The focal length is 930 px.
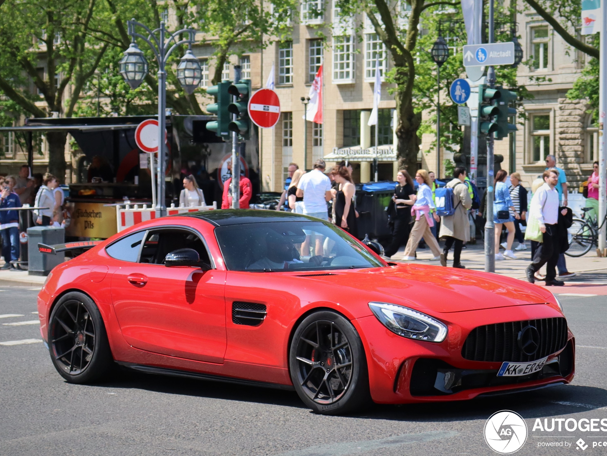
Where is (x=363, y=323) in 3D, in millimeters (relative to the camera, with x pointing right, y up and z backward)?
(367, -581, -5703)

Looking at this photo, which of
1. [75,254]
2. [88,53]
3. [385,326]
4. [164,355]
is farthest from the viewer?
[88,53]

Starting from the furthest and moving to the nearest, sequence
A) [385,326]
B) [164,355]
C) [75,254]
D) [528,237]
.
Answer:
1. [75,254]
2. [528,237]
3. [164,355]
4. [385,326]

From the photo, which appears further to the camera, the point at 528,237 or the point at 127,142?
the point at 127,142

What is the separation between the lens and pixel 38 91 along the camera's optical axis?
69.3 m

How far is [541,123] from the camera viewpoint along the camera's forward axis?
158ft

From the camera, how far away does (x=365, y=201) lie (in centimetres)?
2212

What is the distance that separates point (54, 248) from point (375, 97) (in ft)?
101

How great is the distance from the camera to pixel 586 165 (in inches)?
1807

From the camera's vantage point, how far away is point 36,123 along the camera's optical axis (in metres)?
22.9

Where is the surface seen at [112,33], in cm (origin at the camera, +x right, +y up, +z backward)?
(-752, 761, -3660)

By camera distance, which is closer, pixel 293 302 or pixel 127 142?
pixel 293 302

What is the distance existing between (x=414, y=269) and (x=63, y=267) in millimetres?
2957

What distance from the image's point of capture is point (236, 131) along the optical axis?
1444cm

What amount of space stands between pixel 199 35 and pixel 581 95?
25.9m

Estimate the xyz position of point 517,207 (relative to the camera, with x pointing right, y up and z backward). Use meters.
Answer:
(4.61, 0.45, -20.06)

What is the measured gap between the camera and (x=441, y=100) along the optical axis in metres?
46.3

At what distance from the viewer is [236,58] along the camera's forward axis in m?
58.5

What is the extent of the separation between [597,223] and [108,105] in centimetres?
4140

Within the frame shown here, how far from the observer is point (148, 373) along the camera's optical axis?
7.78 m

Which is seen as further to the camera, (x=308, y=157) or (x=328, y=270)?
(x=308, y=157)

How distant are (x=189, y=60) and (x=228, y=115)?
897cm

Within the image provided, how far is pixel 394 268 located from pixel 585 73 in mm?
38698
